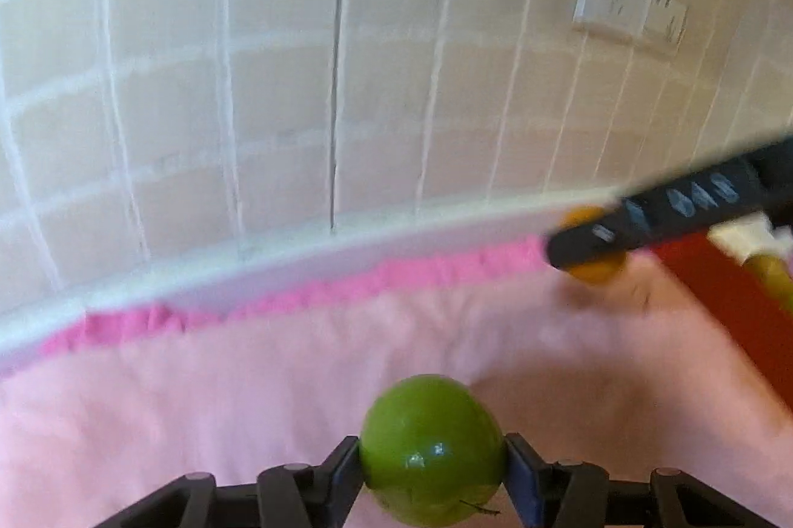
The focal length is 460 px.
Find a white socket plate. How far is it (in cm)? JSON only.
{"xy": [630, 3], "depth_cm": 31.9}
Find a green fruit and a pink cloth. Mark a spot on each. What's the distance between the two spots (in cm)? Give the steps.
Green fruit: pixel (431, 448), depth ≈ 12.5 cm
Pink cloth: pixel (187, 428), depth ≈ 23.0 cm
Offset across the image ≈ 14.0 cm
Depth offset = 23.0 - 12.5 = 10.5 cm
Total distance = √(offset across the image² + depth offset²) = √(14.0² + 10.5²) = 17.5 cm
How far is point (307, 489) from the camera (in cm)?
10.3
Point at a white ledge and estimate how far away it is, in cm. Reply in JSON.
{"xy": [308, 264], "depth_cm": 35.0}
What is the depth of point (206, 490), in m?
0.085
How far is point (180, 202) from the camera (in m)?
0.274
